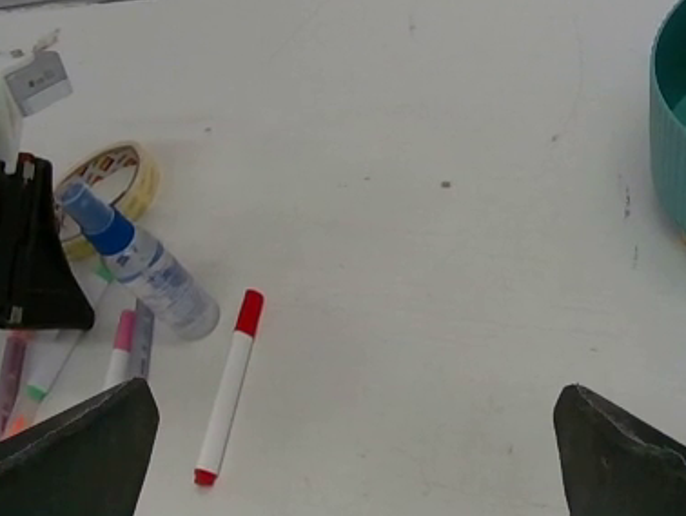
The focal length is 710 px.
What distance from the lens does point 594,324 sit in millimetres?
369

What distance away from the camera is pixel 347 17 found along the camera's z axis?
0.591m

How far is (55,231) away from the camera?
0.434 meters

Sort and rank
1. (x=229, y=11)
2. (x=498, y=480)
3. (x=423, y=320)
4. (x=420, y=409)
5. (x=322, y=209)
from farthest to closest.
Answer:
(x=229, y=11)
(x=322, y=209)
(x=423, y=320)
(x=420, y=409)
(x=498, y=480)

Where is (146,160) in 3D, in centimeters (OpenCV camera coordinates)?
(-14.5, -7.1, 54.5)

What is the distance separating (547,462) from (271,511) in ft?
0.480

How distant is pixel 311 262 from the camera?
0.457 meters

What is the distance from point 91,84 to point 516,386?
48.2cm

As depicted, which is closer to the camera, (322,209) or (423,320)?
(423,320)

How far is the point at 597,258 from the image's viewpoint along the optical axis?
0.390 metres

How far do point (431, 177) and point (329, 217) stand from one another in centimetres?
7.1

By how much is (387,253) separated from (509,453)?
150mm

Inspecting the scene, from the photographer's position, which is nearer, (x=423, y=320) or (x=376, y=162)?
(x=423, y=320)

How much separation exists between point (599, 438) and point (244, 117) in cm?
47.9

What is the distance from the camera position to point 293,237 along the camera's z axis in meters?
0.475

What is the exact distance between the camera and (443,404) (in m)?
0.372

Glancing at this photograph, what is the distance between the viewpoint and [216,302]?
46.0cm

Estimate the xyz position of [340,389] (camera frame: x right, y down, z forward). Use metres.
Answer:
(-0.001, 0.075, 0.398)

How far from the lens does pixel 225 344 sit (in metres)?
0.443

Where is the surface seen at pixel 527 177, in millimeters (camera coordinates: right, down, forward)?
(114, -49, 439)

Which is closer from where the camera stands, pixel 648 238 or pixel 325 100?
pixel 648 238

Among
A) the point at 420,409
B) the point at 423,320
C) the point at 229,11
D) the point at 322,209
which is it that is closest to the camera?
the point at 420,409

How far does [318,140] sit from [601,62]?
0.199 m
